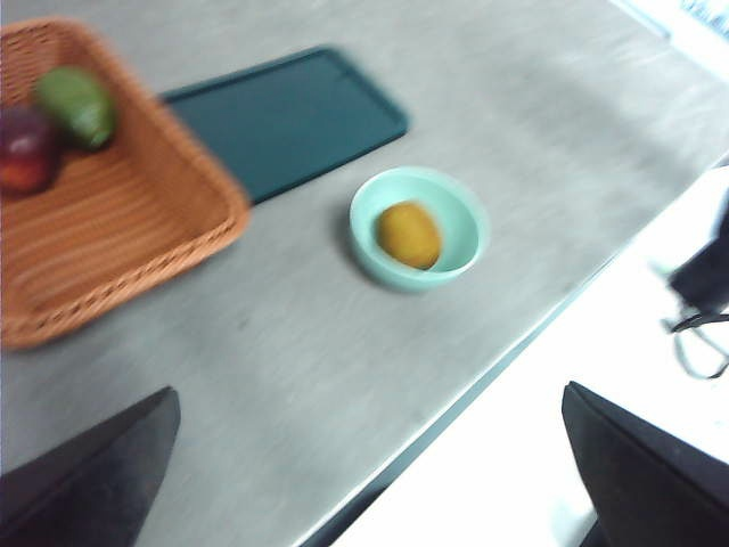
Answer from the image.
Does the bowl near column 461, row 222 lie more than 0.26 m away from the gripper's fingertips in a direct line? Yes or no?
Yes.

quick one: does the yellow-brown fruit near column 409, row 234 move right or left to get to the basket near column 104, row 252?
Left.

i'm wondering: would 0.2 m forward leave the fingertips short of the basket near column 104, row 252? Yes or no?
Yes.

